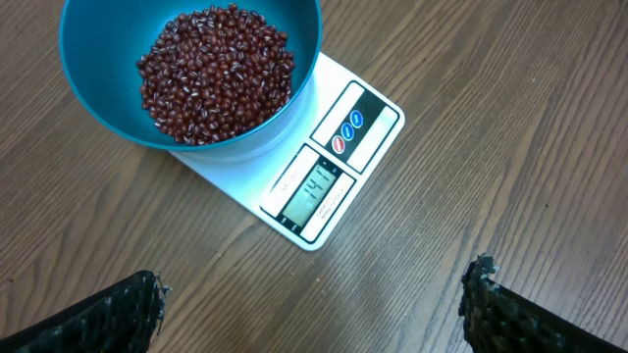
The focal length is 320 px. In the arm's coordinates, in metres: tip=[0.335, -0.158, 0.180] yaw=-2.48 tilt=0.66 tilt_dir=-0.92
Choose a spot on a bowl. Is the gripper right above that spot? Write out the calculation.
Bowl: at (110, 29)
Spot straight below the gripper: (312, 259)
Offset right in the picture ≈ -0.149 m
Offset up in the picture ≈ 0.165 m
Picture right, in the arm's axes = (cos(yaw), sin(yaw)) = (cos(-2.48), sin(-2.48)) = (-0.789, -0.614)
Picture up, in the arm's axes = (-sin(yaw), cos(yaw)) = (0.614, -0.789)
Move = offset right * picture right + offset up * picture up = -0.149 * (-0.789, -0.614) + 0.165 * (0.614, -0.789) = (0.219, -0.039) m
Target = tip + move = (0.335, -0.158) + (0.219, -0.039) = (0.554, -0.197) m
Length of the move = sqrt(0.219^2 + (-0.039)^2) = 0.222 m
Lined up (within 0.02 m)? 0.222 >= 0.02, so no
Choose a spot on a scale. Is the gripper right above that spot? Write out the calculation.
Scale: at (295, 171)
Spot straight below the gripper: (312, 259)
Offset right in the picture ≈ -0.014 m
Offset up in the picture ≈ 0.074 m
Picture right, in the arm's axes = (cos(yaw), sin(yaw)) = (cos(-2.48), sin(-2.48)) = (-0.789, -0.614)
Picture up, in the arm's axes = (-sin(yaw), cos(yaw)) = (0.614, -0.789)
Move = offset right * picture right + offset up * picture up = -0.014 * (-0.789, -0.614) + 0.074 * (0.614, -0.789) = (0.056, -0.050) m
Target = tip + move = (0.335, -0.158) + (0.056, -0.050) = (0.391, -0.208) m
Length of the move = sqrt(0.056^2 + (-0.050)^2) = 0.075 m
Lined up (within 0.02 m)? 0.075 >= 0.02, so no
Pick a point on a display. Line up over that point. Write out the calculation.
Display: at (308, 196)
Spot straight below the gripper: (312, 259)
Offset right in the picture ≈ -0.003 m
Offset up in the picture ≈ 0.053 m
Picture right, in the arm's axes = (cos(yaw), sin(yaw)) = (cos(-2.48), sin(-2.48)) = (-0.789, -0.614)
Picture up, in the arm's axes = (-sin(yaw), cos(yaw)) = (0.614, -0.789)
Move = offset right * picture right + offset up * picture up = -0.003 * (-0.789, -0.614) + 0.053 * (0.614, -0.789) = (0.035, -0.040) m
Target = tip + move = (0.335, -0.158) + (0.035, -0.040) = (0.370, -0.198) m
Length of the move = sqrt(0.035^2 + (-0.040)^2) = 0.053 m
Already lined up (within 0.02 m)? 0.053 >= 0.02, so no
